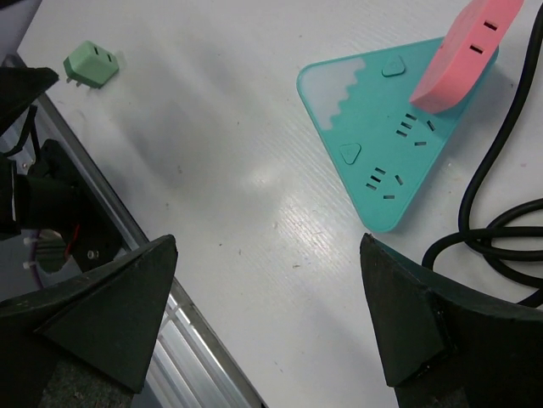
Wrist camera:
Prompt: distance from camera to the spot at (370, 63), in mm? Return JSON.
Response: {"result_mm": 235}

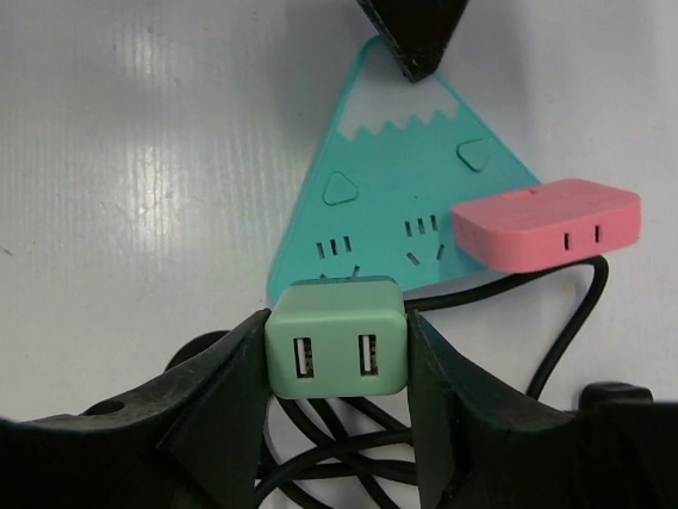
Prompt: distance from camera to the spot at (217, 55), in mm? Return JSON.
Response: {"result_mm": 252}

